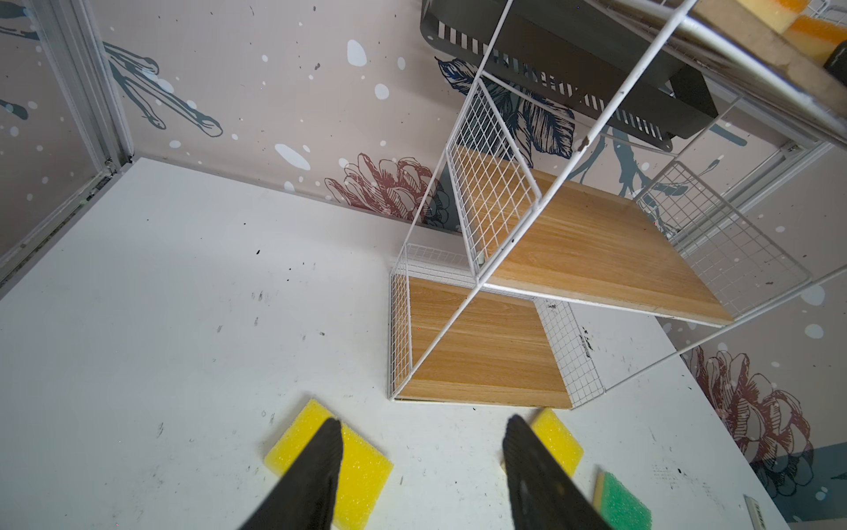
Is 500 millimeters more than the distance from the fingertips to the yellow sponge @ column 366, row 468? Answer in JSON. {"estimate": true}
